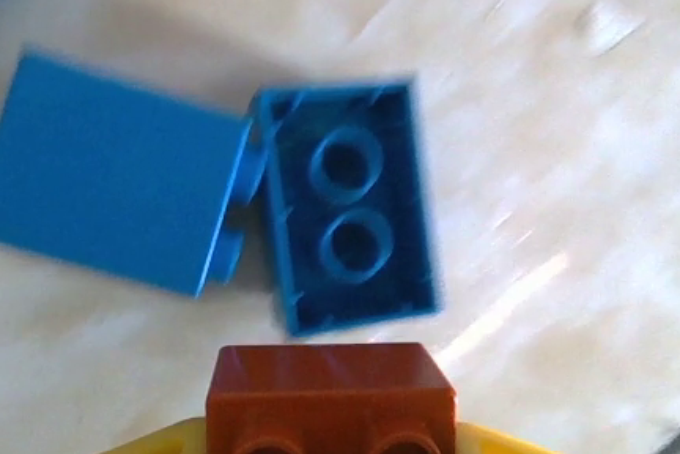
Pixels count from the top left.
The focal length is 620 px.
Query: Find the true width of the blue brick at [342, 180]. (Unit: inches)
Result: Probably around 1.2 in.
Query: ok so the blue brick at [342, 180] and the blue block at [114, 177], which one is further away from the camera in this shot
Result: The blue brick is farther.
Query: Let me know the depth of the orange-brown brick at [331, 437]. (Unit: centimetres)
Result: 7.9 cm, roughly.
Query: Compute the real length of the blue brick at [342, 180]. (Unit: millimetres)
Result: Around 47 mm long.
